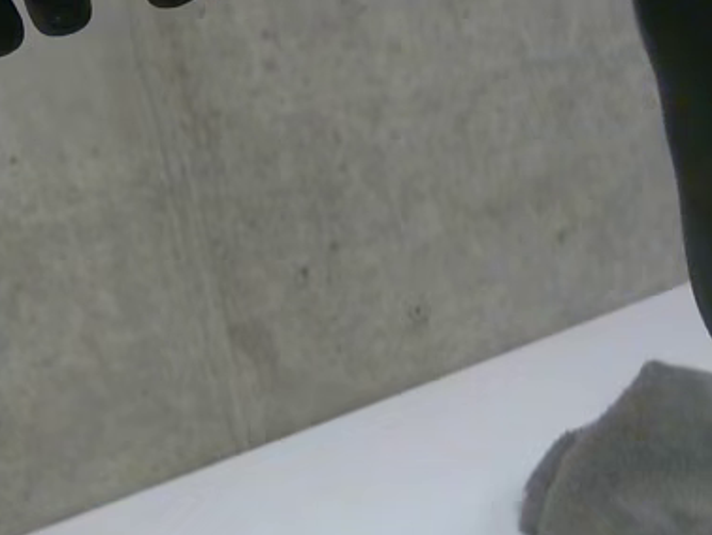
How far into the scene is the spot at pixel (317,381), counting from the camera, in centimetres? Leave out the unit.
73.9

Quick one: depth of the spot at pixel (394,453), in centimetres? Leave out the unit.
65.4

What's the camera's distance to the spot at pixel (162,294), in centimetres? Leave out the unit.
66.0

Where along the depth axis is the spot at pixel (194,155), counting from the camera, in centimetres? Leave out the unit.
66.0

